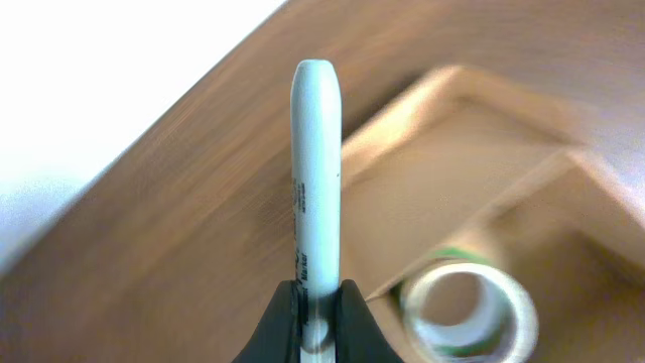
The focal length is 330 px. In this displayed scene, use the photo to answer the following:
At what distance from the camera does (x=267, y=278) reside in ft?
1.248

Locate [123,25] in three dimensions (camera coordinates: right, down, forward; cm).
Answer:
(-19.0, -14.8, 30.7)

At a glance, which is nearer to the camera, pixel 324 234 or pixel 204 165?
pixel 324 234

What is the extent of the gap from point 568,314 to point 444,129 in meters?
0.212

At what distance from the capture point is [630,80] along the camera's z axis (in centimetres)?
31.6

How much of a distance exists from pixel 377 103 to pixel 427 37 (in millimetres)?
91

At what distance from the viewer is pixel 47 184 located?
16.08 inches

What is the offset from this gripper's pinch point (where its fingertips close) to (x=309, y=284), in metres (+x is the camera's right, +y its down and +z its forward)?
(-0.003, -0.008, -0.013)

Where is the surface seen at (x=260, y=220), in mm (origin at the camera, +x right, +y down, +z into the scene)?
(-76, 45, 389)

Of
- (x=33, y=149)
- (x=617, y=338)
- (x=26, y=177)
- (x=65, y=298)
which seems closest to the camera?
(x=617, y=338)

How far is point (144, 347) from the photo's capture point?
40.8 centimetres

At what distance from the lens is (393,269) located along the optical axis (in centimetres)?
26.1

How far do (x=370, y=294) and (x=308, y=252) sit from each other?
0.639ft

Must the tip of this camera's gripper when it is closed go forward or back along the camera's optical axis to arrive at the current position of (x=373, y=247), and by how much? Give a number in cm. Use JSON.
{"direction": "forward", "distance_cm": 19.2}

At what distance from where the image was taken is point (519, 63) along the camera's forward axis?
34.0 centimetres

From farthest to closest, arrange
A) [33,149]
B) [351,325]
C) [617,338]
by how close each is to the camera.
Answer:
[33,149]
[617,338]
[351,325]

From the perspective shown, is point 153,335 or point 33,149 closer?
point 33,149

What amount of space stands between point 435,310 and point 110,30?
0.417 metres

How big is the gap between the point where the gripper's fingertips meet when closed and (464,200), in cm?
20.4

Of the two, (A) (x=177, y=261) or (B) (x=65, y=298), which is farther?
(B) (x=65, y=298)

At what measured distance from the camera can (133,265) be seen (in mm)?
422

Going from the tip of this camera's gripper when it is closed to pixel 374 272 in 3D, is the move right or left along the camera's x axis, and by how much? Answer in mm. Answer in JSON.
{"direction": "right", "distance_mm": 42}

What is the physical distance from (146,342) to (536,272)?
0.455 meters

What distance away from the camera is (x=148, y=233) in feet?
1.381

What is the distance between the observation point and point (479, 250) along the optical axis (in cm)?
33.1

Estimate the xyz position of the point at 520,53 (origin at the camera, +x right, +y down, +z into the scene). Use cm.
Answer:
(20.6, -13.5, 34.0)

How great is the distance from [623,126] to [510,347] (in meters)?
0.240
